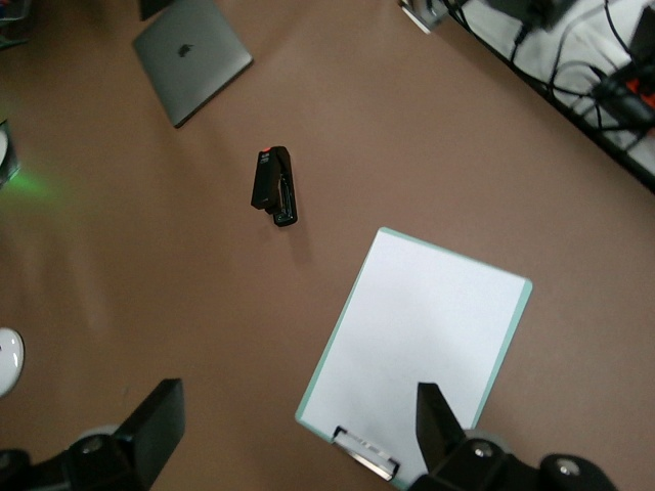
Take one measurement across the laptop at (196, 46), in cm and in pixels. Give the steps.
True size ≈ 20.9 cm
Edges: (153, 85), (226, 21)
Size in the image = sqrt((226 - 153)^2 + (85 - 21)^2) = 97 px
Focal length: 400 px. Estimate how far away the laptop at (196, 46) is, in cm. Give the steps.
Depth = focal length * true size / size in the image = 400 * 20.9 / 97 = 86.2 cm
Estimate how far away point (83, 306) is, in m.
0.782
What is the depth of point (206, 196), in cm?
73.6
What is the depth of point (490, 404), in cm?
48.6
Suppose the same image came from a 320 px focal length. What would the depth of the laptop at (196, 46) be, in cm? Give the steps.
Depth = focal length * true size / size in the image = 320 * 20.9 / 97 = 68.9 cm
